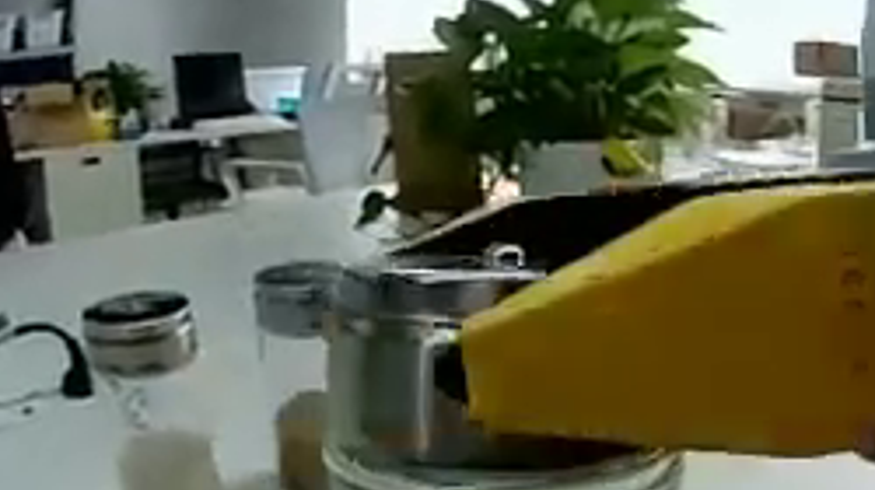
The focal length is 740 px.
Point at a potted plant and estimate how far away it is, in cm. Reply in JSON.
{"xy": [586, 78], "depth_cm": 88.3}
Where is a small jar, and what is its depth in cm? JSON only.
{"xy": [145, 348], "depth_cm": 29.1}
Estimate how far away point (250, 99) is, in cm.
331.5
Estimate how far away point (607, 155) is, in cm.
91.0
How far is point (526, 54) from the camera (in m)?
0.892
